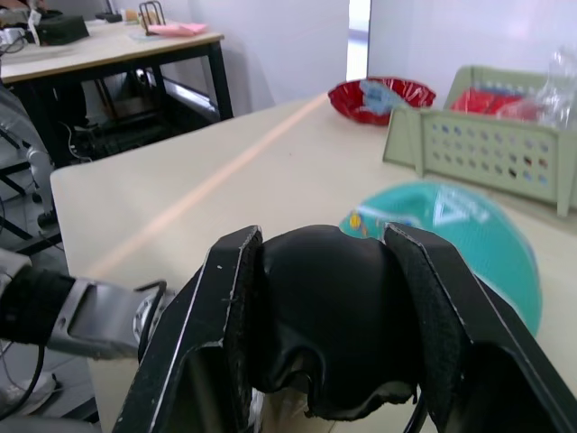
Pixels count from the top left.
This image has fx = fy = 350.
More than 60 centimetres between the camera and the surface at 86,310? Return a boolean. false
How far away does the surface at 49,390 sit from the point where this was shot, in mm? That's 977 millimetres.
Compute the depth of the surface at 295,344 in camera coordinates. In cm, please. It's about 6.7 centimetres away.
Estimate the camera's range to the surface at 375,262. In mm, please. 80 millimetres.
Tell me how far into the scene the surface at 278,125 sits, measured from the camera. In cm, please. 78.0 centimetres, roughly.
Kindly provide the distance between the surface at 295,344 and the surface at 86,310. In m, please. Just about 0.272 metres.
